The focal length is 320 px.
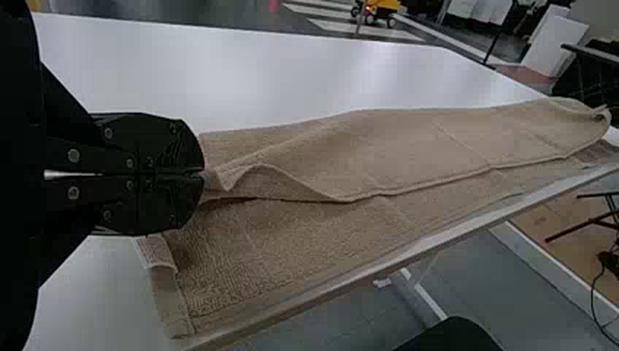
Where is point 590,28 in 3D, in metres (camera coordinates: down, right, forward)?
(-2.423, 4.675, 5.223)

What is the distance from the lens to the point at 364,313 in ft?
3.535

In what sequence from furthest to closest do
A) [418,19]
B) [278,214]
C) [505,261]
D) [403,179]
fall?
[418,19]
[505,261]
[403,179]
[278,214]

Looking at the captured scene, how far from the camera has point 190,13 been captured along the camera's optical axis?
12.316 ft

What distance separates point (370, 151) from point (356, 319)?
0.859m

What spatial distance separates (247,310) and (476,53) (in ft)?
23.307

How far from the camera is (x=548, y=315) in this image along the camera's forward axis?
123.8 cm

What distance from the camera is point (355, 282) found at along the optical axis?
8.98 inches

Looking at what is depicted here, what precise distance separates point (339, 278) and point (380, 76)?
488mm

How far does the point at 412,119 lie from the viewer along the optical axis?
45.9 centimetres

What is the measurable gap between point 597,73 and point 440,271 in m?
3.578

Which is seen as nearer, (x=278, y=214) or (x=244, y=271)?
(x=244, y=271)

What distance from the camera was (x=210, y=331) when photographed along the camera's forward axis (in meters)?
0.174

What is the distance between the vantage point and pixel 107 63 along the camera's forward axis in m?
0.403

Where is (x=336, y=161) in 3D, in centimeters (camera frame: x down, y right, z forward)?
(-1.3, 2.8, 33.7)

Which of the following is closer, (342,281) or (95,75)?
(342,281)

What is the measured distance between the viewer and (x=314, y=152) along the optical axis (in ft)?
1.084

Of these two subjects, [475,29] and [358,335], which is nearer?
[358,335]

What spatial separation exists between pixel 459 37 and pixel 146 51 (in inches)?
313.73

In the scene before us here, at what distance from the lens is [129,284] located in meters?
0.185

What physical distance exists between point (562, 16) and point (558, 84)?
2.821m

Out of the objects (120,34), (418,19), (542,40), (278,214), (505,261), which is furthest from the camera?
(418,19)

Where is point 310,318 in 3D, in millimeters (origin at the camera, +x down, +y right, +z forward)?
(466, 2, 1022)
